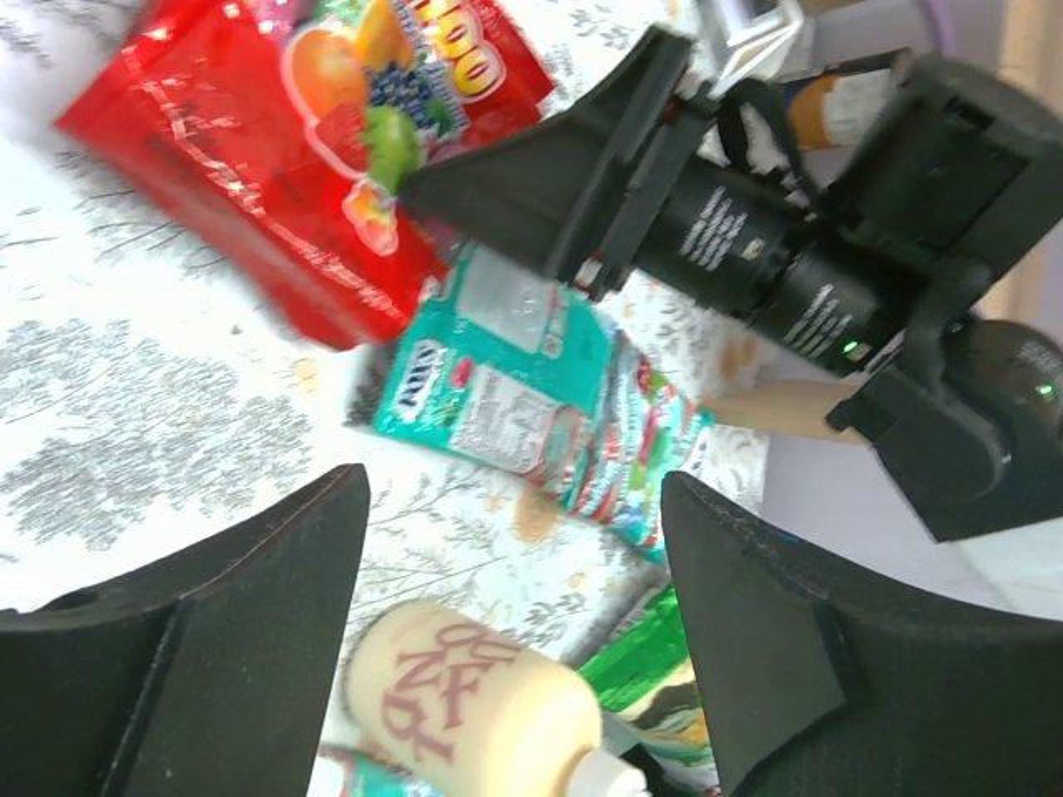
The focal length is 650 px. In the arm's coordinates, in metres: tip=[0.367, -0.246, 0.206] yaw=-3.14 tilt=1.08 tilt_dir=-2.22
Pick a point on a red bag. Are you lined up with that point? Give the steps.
Red bag: at (274, 148)
Spot straight below the gripper: (187, 417)
Offset right in the image ≈ 0.011 m
Offset up in the image ≈ 0.100 m
Image right, in the arm's axes = (cos(yaw), sin(yaw)) = (cos(-3.14), sin(-3.14)) = (-1.000, -0.002)
Image up, in the arm's axes = (-sin(yaw), cos(yaw)) = (0.002, -1.000)
Move = offset right * image right + offset up * image up = 0.011 * (-1.000, -0.002) + 0.100 * (0.002, -1.000) = (-0.011, -0.100) m
Goal = tip + move = (0.367, -0.246) + (-0.011, -0.100) = (0.356, -0.346) m
Length of the move = sqrt((-0.011)^2 + (-0.100)^2) = 0.101 m
Lined up (within 0.02 m)? 0.101 >= 0.02, so no
